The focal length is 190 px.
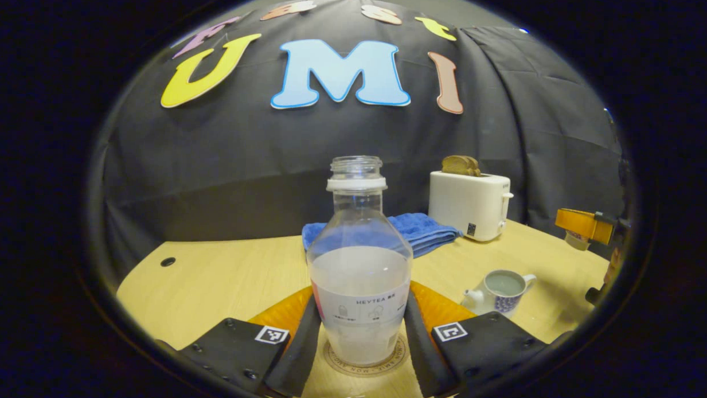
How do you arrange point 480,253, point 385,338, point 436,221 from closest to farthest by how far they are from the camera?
point 385,338, point 480,253, point 436,221

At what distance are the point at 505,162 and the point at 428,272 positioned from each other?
2.057ft

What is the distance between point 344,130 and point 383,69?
0.27 meters

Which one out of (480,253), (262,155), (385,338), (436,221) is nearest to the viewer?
(385,338)

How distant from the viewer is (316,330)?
8.4 centimetres

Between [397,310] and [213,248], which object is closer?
[397,310]

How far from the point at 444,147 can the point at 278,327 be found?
2.021 ft

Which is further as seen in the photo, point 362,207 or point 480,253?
point 480,253

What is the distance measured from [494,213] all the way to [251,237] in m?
0.63

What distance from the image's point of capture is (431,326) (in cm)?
6.4

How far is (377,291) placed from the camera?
77 mm

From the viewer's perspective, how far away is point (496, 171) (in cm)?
55.9

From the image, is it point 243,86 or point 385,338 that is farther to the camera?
point 243,86

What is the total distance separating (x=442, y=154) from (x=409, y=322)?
558mm

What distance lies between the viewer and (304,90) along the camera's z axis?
1.239ft

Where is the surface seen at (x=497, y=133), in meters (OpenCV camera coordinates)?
(0.599, -0.314, 0.539)

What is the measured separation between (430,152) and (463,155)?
6.01 inches

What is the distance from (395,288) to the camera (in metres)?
0.08

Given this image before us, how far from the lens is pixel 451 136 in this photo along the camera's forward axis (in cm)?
51.6

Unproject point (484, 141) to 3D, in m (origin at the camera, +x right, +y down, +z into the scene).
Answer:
(0.510, -0.258, 0.551)

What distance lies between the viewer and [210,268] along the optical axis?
0.29 m

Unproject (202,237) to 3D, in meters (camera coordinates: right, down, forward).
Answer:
(-0.463, 0.128, 0.405)

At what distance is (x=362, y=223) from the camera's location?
0.09 metres
